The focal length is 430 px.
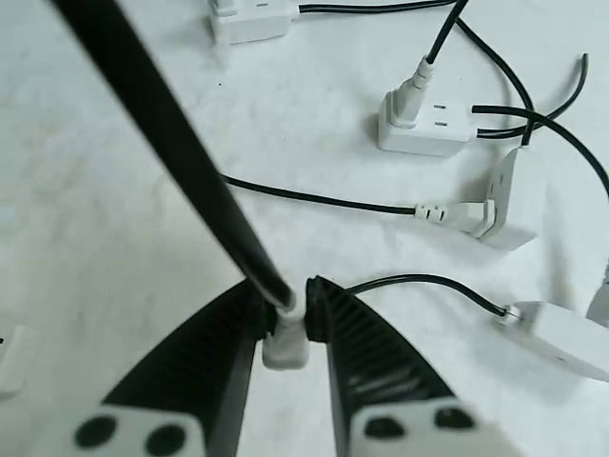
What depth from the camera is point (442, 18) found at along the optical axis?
0.293 metres

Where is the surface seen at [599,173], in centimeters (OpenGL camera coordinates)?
(16.7, 2.7, -24.1)

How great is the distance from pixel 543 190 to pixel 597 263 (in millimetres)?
57

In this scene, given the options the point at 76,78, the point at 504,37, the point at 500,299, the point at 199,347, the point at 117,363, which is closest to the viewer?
the point at 199,347

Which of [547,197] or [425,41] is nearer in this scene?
[547,197]

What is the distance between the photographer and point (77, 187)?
8.95 inches

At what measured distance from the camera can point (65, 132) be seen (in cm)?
23.9

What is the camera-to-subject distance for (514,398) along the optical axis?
0.202 meters

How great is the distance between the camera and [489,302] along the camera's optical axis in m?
0.203

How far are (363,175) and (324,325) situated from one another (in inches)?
5.55

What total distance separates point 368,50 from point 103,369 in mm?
235

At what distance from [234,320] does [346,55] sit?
0.705 ft

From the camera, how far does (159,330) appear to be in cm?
20.2

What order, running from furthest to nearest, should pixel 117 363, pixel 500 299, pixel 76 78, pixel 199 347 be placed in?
1. pixel 76 78
2. pixel 500 299
3. pixel 117 363
4. pixel 199 347

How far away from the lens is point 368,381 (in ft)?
0.291

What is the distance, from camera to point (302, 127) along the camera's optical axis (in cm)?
25.2

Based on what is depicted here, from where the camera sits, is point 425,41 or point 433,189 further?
point 425,41

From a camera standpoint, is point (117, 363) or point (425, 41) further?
point (425, 41)

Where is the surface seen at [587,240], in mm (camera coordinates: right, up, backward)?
(157, -10, -237)

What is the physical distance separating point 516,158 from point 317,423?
6.32 inches

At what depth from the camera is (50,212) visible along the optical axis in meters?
0.221

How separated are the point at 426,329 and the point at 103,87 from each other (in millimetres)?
224

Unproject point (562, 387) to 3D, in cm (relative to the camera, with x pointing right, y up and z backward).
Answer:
(12.5, -7.9, -20.5)
